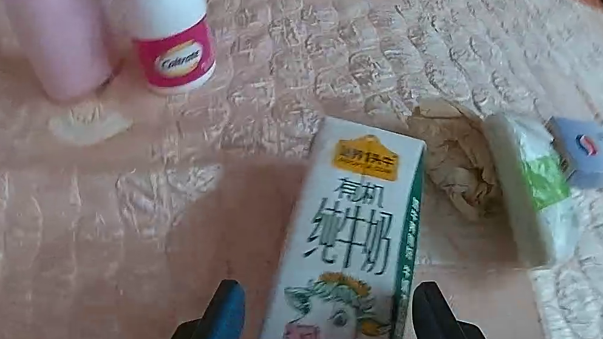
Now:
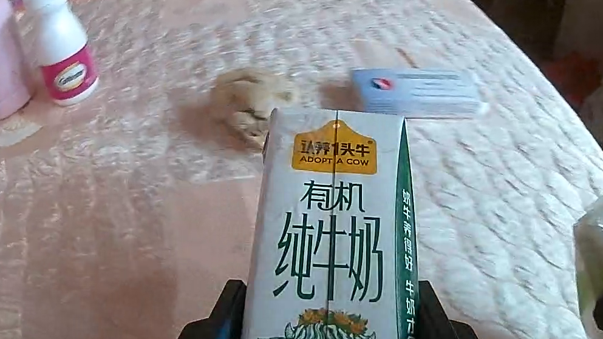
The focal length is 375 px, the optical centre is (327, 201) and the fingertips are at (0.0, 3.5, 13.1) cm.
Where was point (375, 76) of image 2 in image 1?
[578, 132]
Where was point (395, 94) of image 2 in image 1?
[601, 164]
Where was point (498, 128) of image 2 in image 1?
out of view
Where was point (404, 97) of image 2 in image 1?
out of view
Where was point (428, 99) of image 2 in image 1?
out of view
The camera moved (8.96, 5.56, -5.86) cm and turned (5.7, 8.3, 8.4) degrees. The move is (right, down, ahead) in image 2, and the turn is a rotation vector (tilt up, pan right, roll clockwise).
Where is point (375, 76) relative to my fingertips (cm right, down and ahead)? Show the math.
In image 1: (578, 132)
Lens distortion: too large to triangulate
Depth ≈ 28.8 cm
Right of the camera ≈ 3.8 cm
Down from the camera ≈ -10.1 cm
Offset = (right, down, depth) - fingertips = (3.8, -10.1, 28.8) - (0.0, 3.5, 13.1) = (3.8, -13.6, 15.7) cm
If I closed now, would that point be between the fingertips? no
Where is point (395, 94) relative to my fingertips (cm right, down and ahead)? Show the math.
In image 1: (601, 164)
Lens distortion: too large to triangulate
Depth ≈ 27.8 cm
Right of the camera ≈ 5.2 cm
Down from the camera ≈ -8.2 cm
Offset = (right, down, depth) - fingertips = (5.2, -8.2, 27.8) - (0.0, 3.5, 13.1) = (5.2, -11.7, 14.7) cm
If I closed now, would that point be between the fingertips? no
